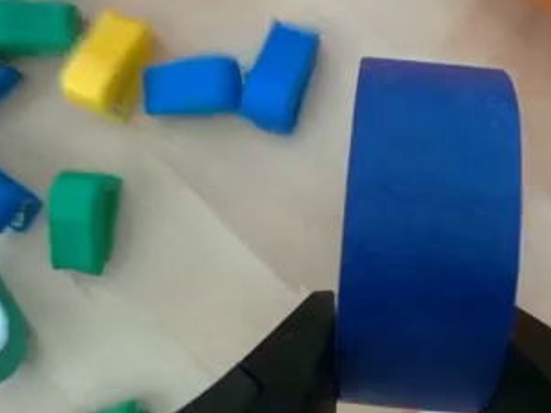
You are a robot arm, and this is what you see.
Prompt: For a two-finger grasp, how wide is the blue tape roll in cm?
Response: 2.4 cm

Prompt: From this vantage point, how far off is the blue tape roll in cm?
Response: 8.0 cm

Prompt: What is the length of the blue tape roll at its widest or tallest, whichever is longer in cm?
Response: 5.4 cm

